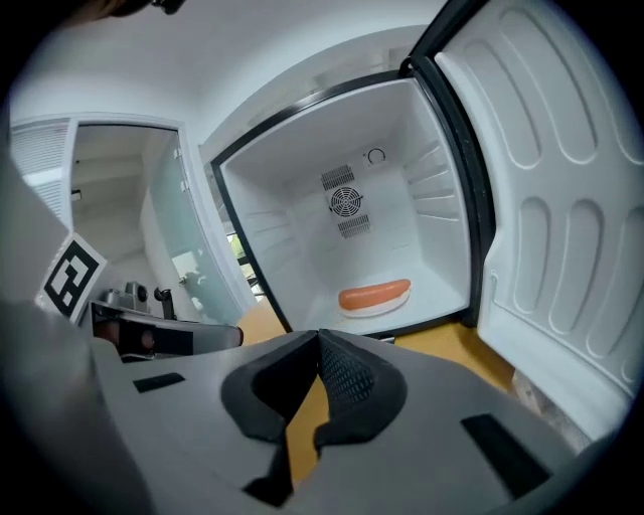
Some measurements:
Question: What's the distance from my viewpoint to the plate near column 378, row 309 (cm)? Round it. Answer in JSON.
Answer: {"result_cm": 32}

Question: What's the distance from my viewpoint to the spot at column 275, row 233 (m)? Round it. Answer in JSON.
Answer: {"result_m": 0.36}

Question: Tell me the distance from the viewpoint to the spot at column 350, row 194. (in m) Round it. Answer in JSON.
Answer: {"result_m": 0.40}

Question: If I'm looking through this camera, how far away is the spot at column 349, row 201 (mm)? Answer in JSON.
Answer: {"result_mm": 405}

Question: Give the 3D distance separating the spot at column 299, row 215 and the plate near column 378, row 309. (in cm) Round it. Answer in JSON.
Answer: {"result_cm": 34}

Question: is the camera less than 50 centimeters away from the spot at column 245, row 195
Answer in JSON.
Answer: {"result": true}

